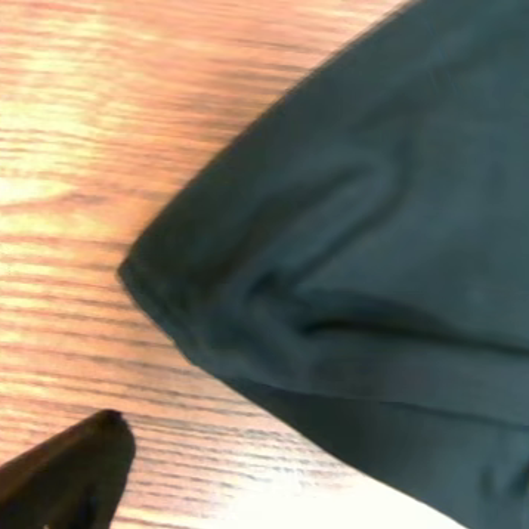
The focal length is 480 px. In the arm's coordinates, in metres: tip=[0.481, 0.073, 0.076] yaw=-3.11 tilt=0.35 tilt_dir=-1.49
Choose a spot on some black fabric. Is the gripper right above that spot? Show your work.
Black fabric: pixel (482, 251)
Spot straight below the gripper: (335, 332)
Error right in the picture ≈ 0.053 m
Error up in the picture ≈ 0.030 m
Picture right, in the arm's axes = (cos(yaw), sin(yaw)) = (cos(-3.11), sin(-3.11)) = (-1.000, -0.032)
Picture up, in the arm's axes = (-sin(yaw), cos(yaw)) = (0.032, -1.000)
Move = error right · picture right + error up · picture up = 0.053 · (-1.000, -0.032) + 0.030 · (0.032, -1.000) = (-0.052, -0.032) m
New position = tip + move = (0.481, 0.073) + (-0.052, -0.032) = (0.429, 0.041) m
Length of the move = √((-0.052)² + (-0.032)²) = 0.061 m
Lined up (within 0.02 m)? 0.061 ≥ 0.02, so no
